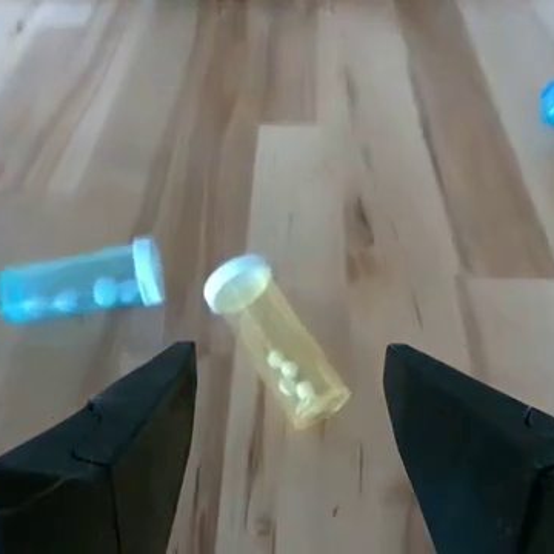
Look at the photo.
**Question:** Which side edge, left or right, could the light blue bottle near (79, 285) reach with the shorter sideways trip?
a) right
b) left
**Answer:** b

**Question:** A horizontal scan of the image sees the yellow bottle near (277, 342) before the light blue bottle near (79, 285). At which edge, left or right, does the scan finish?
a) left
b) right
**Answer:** a

